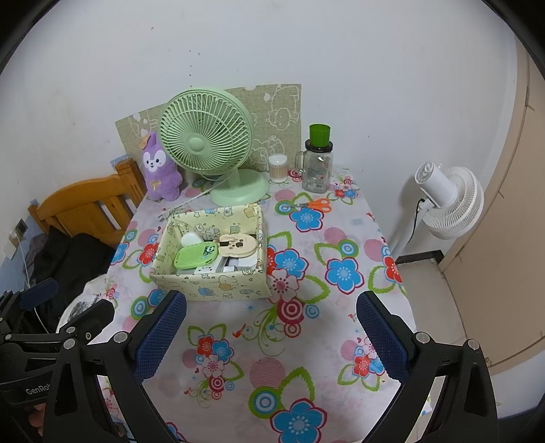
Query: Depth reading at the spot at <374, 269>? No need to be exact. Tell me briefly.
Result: Maybe 40 cm.
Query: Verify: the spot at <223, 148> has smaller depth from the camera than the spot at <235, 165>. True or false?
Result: True
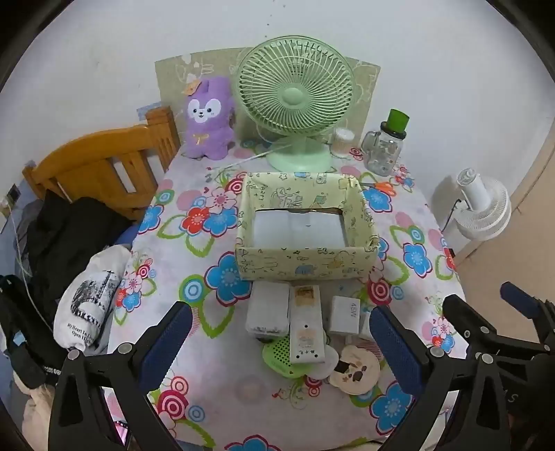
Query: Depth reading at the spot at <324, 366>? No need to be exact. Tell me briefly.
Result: Maybe 26 cm.
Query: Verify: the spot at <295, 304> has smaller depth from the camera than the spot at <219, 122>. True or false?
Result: True
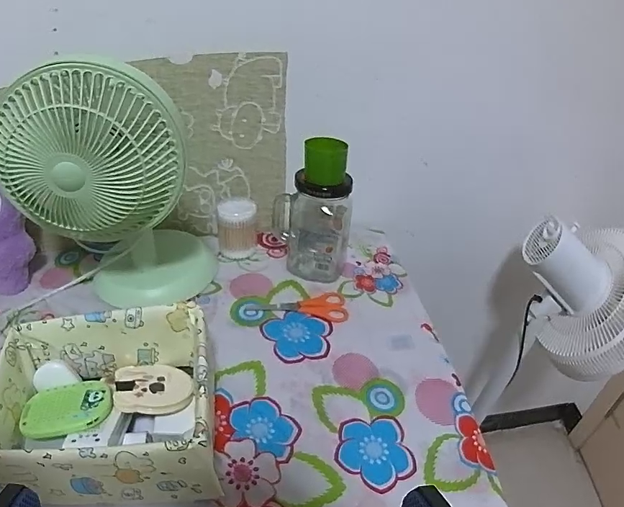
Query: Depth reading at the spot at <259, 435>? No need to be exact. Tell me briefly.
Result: Maybe 40 cm.
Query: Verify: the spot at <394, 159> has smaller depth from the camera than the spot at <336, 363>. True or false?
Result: False
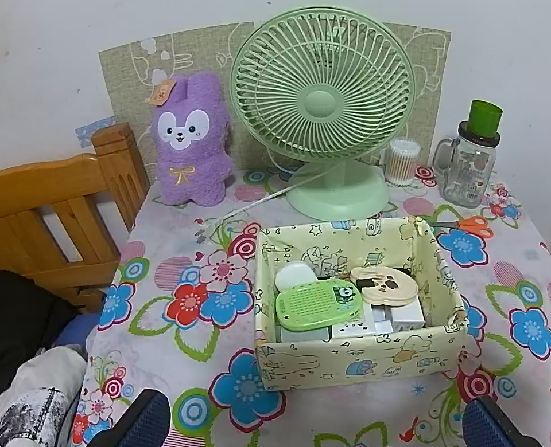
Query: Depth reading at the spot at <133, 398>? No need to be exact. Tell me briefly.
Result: Maybe 35 cm.
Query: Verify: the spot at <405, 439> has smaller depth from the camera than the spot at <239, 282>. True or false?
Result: True
